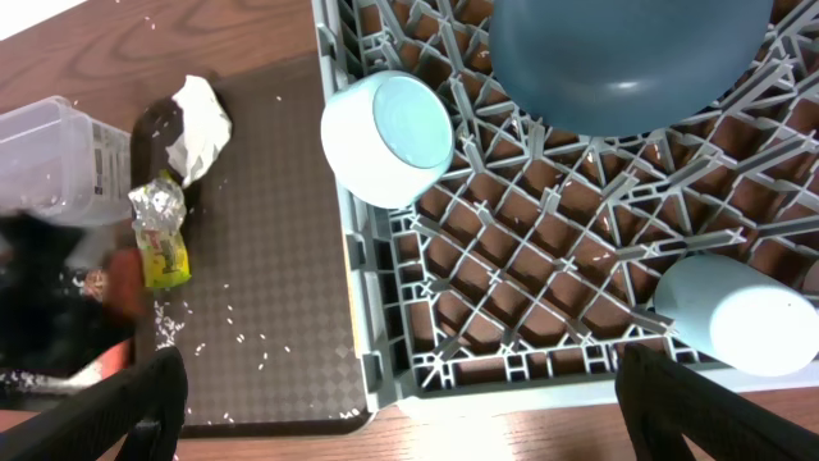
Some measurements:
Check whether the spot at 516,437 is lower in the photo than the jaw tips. Yes.
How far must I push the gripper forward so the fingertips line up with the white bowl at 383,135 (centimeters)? Around 24.7 centimeters forward.
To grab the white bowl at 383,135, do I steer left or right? Easy: left.
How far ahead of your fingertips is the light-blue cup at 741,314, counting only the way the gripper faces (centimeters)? 13.4 centimeters ahead.
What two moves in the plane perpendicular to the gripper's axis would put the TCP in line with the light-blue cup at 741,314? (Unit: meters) The gripper should go 0.203 meters to the right and 0.080 meters down.
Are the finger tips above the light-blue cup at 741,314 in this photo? No.
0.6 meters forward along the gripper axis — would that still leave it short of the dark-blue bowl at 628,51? no
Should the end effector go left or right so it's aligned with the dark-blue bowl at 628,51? right
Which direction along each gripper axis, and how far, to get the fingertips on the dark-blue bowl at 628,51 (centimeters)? Using the gripper's own axes, the move from the fingertips to the dark-blue bowl at 628,51 is 15.1 centimeters to the right, 6.4 centimeters up and 23.5 centimeters forward.
